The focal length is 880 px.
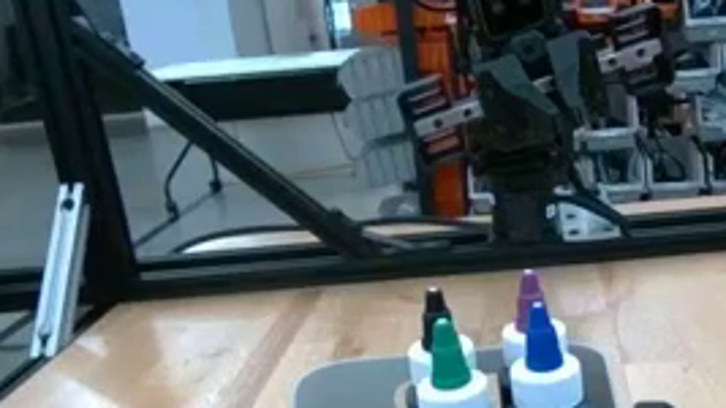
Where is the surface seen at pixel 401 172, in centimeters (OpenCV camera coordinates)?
(11.4, -8.6, 253.0)

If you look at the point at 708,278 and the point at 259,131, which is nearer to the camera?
the point at 708,278

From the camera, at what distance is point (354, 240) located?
2.531 feet

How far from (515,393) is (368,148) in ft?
7.312

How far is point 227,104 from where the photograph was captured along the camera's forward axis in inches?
142.24

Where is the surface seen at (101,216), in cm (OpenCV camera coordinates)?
(-20.8, 1.2, 78.9)

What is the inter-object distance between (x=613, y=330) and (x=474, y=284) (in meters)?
0.153

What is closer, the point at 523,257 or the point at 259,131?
the point at 523,257

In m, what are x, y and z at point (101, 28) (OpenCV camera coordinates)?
(-0.199, -0.136, 0.772)

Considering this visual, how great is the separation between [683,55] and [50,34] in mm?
1587

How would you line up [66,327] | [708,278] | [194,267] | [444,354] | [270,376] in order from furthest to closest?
[194,267], [66,327], [708,278], [270,376], [444,354]

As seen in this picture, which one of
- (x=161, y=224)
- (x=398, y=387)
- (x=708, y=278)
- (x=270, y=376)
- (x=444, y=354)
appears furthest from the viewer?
(x=161, y=224)

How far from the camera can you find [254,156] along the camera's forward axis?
2.519 feet

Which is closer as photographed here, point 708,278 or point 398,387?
point 398,387

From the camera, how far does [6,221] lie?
350.5cm

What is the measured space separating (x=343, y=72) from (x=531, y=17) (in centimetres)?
201.9

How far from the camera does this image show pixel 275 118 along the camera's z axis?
359.1cm

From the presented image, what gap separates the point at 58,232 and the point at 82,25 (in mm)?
162

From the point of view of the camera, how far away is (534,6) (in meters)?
0.581

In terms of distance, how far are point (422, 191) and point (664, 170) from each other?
62.1 centimetres

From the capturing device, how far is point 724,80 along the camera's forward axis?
6.441ft

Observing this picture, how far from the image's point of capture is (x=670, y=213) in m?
0.765

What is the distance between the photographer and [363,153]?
259.0 cm
